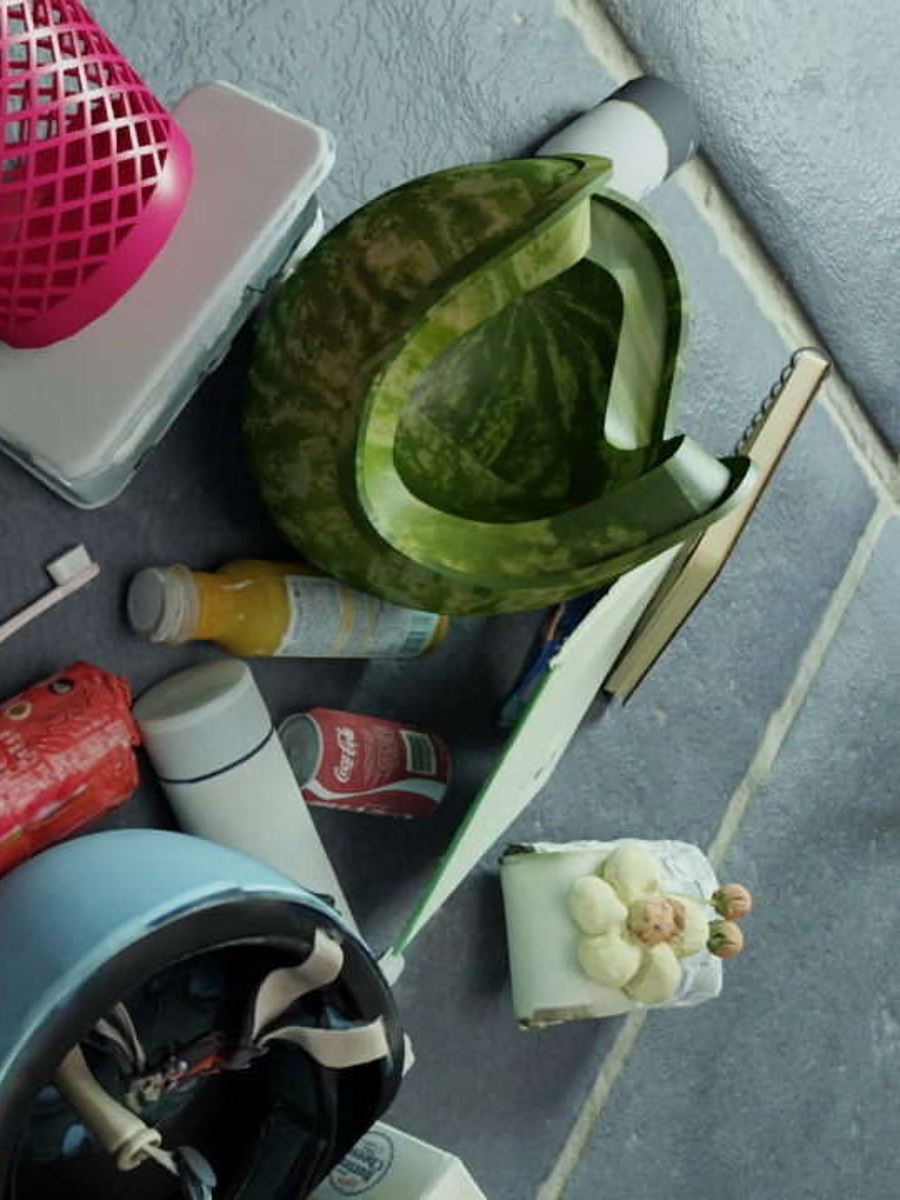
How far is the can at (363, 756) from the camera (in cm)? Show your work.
Edges: (282, 749), (450, 772)
Actual size ~ 9.5 cm
Apparent size = sqrt((450 - 282)**2 + (772 - 749)**2) = 170 px
Focal length ~ 1530 px
Depth = focal length * actual size / apparent size = 1530 * 9.5 / 170 = 85.5 cm
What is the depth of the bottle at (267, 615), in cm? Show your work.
Edges: (126, 615), (450, 621)
Actual size ~ 17.4 cm
Apparent size = sqrt((450 - 126)**2 + (621 - 615)**2) = 324 px
Depth = focal length * actual size / apparent size = 1530 * 17.4 / 324 = 82.2 cm
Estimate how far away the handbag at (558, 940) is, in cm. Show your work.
Edges: (508, 962), (724, 962)
Actual size ~ 13.4 cm
Apparent size = 724 - 508 = 216 px
Depth = focal length * actual size / apparent size = 1530 * 13.4 / 216 = 94.9 cm
